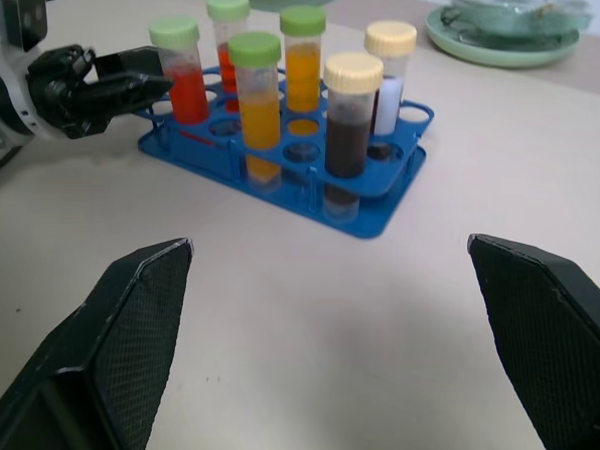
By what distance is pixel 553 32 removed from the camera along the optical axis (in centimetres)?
46.4

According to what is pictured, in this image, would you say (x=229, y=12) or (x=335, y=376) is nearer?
(x=335, y=376)

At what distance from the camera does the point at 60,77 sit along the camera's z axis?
0.282 m

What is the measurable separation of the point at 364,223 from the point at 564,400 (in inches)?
8.96

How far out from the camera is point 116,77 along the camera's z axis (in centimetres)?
28.8

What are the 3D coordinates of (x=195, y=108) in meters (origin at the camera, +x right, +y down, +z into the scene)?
(-0.083, -0.092, 0.312)

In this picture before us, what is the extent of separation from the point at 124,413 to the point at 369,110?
21.3 cm

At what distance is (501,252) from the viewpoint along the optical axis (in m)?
0.086

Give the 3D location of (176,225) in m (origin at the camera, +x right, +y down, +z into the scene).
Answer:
(-0.093, 0.000, 0.298)

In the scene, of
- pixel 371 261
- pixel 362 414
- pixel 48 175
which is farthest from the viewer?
pixel 48 175

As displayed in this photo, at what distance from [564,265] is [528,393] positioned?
2.6 centimetres

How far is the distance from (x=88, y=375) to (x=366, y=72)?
0.206 m

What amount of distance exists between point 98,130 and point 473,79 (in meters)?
0.413

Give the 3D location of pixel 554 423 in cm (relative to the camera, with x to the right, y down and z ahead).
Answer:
(4.5, 3.5, 7.0)

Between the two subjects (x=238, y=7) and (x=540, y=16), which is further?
(x=540, y=16)

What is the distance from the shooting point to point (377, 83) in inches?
8.81

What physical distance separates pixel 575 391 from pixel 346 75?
7.54 inches

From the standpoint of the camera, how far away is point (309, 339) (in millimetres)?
229

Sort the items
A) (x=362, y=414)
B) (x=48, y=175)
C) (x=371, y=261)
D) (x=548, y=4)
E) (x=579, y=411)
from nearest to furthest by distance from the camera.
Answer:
(x=579, y=411) < (x=362, y=414) < (x=371, y=261) < (x=48, y=175) < (x=548, y=4)

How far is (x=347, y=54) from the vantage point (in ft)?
0.771

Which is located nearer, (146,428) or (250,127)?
(146,428)

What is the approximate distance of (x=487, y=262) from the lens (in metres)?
0.092

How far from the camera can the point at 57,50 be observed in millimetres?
290
